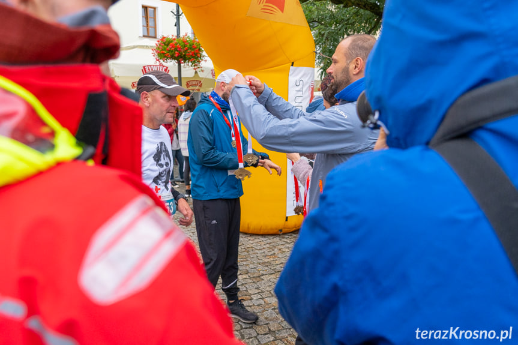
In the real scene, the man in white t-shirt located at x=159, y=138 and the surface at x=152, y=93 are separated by 30 centimetres, point to point.
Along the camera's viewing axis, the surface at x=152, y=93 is 323 centimetres out.
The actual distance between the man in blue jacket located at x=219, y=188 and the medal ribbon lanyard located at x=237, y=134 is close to 40 centimetres.
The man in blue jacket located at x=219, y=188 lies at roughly 348 centimetres from the camera.
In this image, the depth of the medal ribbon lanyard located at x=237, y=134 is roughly 363 centimetres.
